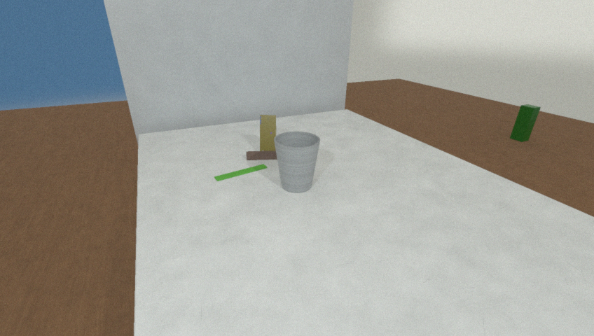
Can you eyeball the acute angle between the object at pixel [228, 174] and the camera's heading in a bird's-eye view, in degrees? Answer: 56°
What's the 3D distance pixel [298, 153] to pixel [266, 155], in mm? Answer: 204 millimeters
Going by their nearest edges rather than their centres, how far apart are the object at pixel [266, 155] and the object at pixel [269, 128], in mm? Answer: 13 millimeters
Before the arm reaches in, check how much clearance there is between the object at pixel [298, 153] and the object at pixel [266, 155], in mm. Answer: 100 millimeters
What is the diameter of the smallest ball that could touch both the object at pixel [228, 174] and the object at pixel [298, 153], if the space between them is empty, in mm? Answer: 74 millimeters
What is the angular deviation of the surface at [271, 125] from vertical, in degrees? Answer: 18°
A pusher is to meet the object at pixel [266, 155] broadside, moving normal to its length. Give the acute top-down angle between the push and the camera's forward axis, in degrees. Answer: 5°
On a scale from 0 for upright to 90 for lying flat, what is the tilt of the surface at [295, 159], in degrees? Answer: 8°
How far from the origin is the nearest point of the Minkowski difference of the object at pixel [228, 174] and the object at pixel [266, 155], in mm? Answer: 30 millimeters
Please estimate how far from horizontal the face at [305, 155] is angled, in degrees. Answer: 82°
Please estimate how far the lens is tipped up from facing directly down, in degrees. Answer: 64°
